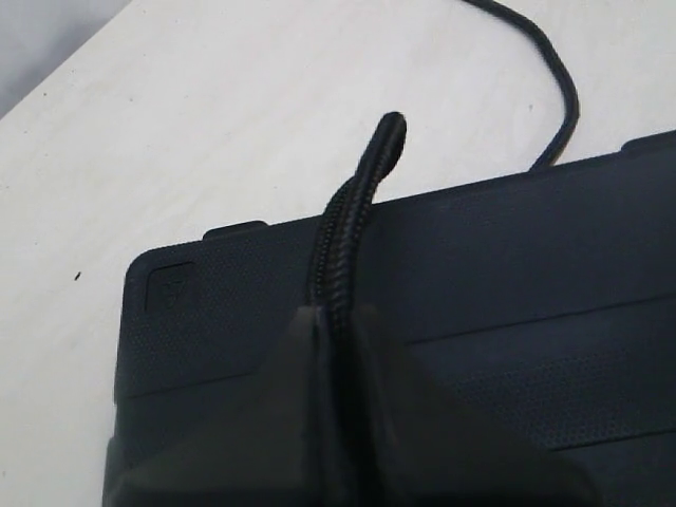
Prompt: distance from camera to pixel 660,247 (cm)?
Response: 17.5 cm.

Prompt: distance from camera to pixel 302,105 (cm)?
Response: 33.8 cm.

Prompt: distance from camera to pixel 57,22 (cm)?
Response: 38.3 cm.

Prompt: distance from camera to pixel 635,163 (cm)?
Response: 19.5 cm.

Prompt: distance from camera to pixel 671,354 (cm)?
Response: 15.8 cm.

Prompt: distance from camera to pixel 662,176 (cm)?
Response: 18.9 cm.

